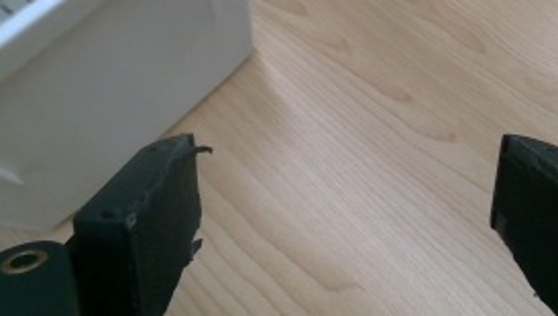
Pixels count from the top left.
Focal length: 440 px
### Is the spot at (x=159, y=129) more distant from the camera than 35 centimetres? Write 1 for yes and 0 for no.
0

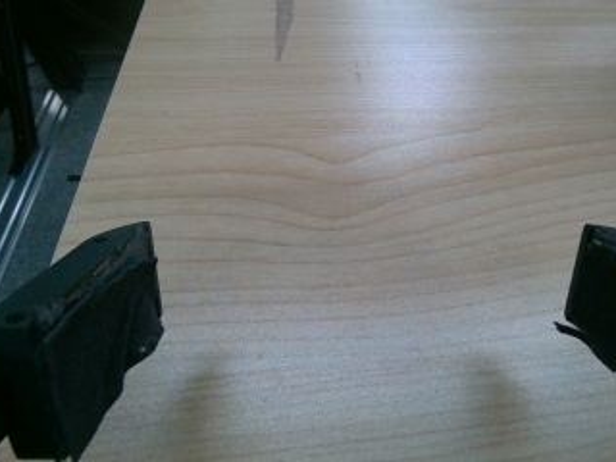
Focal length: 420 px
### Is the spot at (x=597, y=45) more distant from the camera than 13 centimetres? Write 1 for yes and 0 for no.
1

